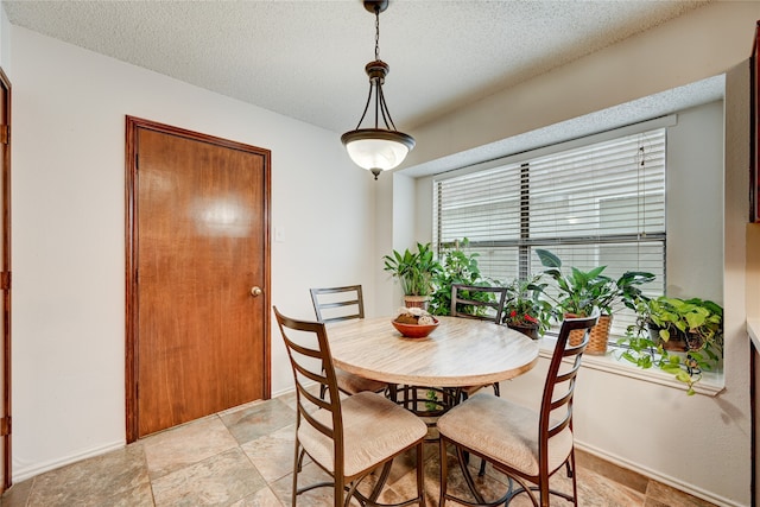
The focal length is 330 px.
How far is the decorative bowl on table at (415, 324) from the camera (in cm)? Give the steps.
Edges: (391, 323), (439, 323)
True size ~ 26.1 cm
Size in the image = 439 - 391 = 48 px
Depth = focal length * true size / size in the image = 330 * 26.1 / 48 = 179.4 cm
